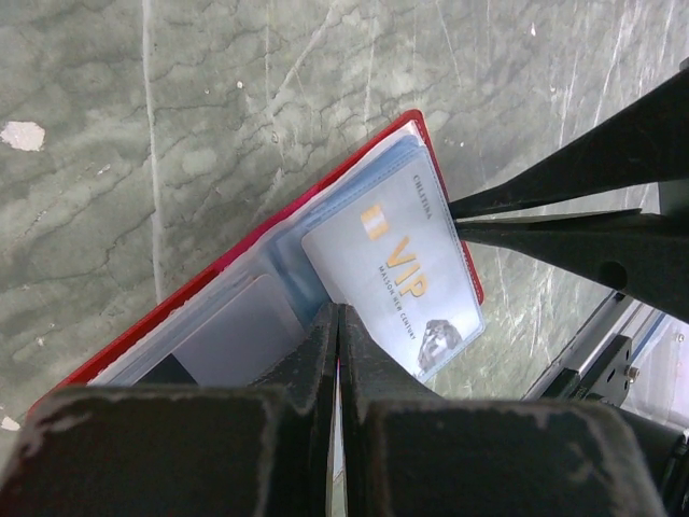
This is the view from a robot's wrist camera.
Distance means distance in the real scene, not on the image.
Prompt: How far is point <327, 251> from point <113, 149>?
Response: 6.7 cm

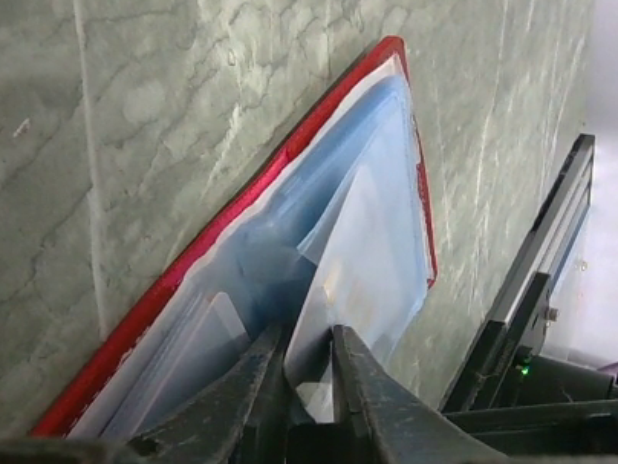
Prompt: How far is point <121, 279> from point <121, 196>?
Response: 1.5 cm

